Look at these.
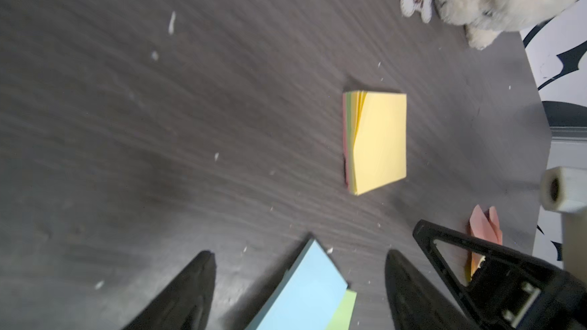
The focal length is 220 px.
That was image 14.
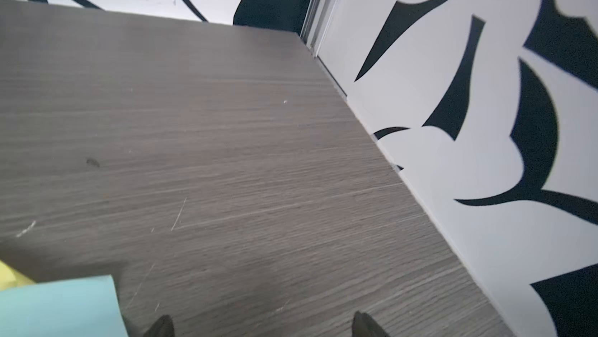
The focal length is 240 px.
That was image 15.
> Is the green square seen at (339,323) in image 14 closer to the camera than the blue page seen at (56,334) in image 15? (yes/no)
No.
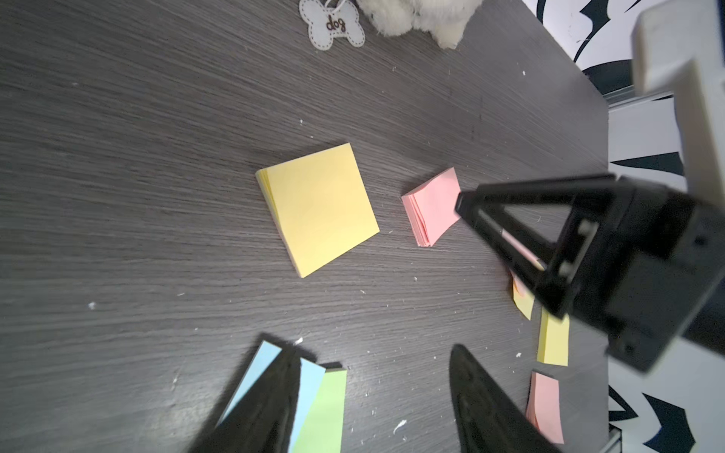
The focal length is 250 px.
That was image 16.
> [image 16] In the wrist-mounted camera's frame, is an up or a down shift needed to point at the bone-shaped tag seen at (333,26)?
Up.
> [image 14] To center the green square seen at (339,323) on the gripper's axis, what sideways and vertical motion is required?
Right: 3cm / down: 11cm.
